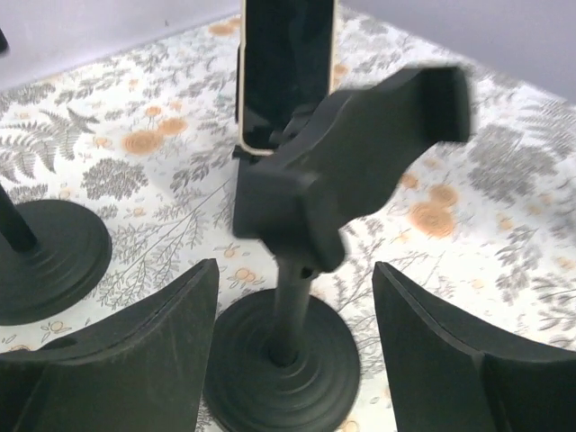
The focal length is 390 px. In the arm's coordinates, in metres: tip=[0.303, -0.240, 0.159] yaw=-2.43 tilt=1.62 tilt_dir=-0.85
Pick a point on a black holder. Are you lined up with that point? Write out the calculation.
Black holder: at (281, 386)
Where the gripper would land if lowered vertically: (297, 268)
Gap right in the picture ≈ 0.003 m
Gap up in the picture ≈ 0.004 m
Picture right, in the arm's axes = (cos(yaw), sin(yaw)) = (cos(-2.43), sin(-2.43)) = (-0.757, -0.653)
Picture up, in the arm's axes = (-sin(yaw), cos(yaw)) = (0.653, -0.757)
Move = gap right × picture right + gap up × picture up = 0.003 × (-0.757, -0.653) + 0.004 × (0.653, -0.757) = (0.000, -0.005) m
Target = tip + move = (0.303, -0.240) + (0.000, -0.005) = (0.303, -0.245) m
Distance to move = √(0.000² + (-0.005)²) = 0.005 m
Lined up (within 0.02 m)? 0.005 < 0.02, so yes
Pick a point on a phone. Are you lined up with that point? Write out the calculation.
Phone: at (286, 51)
Where the gripper would land if lowered vertically: (297, 268)
Gap right in the picture ≈ -0.010 m
Gap up in the picture ≈ 0.218 m
Picture right, in the arm's axes = (cos(yaw), sin(yaw)) = (cos(-2.43), sin(-2.43)) = (-0.757, -0.653)
Picture up, in the arm's axes = (-sin(yaw), cos(yaw)) = (0.653, -0.757)
Move = gap right × picture right + gap up × picture up = -0.010 × (-0.757, -0.653) + 0.218 × (0.653, -0.757) = (0.150, -0.158) m
Target = tip + move = (0.303, -0.240) + (0.150, -0.158) = (0.453, -0.398) m
Distance to move = √(0.150² + (-0.158)²) = 0.218 m
Lined up (within 0.02 m)? 0.218 ≥ 0.02, so no
